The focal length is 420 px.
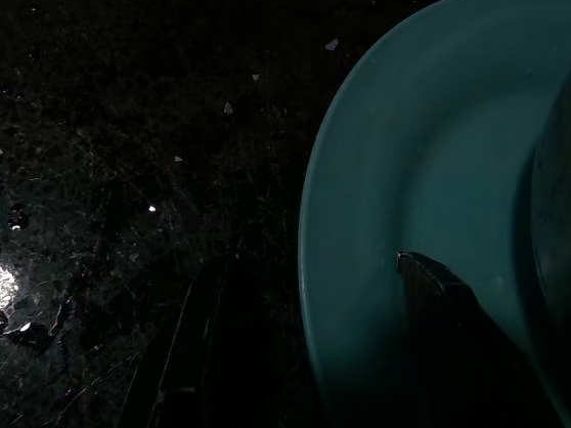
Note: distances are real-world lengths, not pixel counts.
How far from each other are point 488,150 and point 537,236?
4.0cm

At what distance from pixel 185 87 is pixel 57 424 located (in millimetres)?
102

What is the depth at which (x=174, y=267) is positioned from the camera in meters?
0.12

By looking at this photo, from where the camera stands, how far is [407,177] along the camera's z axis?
0.12 meters

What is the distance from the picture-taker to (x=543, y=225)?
0.10 meters

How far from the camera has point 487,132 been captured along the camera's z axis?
13.6 centimetres

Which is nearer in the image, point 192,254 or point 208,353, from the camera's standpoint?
point 208,353

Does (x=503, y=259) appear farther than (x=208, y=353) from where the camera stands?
Yes

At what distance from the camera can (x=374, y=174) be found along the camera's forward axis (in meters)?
0.13

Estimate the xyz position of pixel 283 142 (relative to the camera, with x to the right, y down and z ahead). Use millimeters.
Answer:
(-1, -24, 136)

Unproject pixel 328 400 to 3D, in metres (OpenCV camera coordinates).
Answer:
(0.010, 0.045, 0.099)

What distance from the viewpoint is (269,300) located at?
11.7cm

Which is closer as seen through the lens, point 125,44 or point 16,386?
point 16,386

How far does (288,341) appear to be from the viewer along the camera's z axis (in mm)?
113

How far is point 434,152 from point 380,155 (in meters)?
0.02

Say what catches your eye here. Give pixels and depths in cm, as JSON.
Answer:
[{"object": "teal plate", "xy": [420, 173], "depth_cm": 12.5}]

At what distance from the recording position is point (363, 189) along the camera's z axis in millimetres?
128
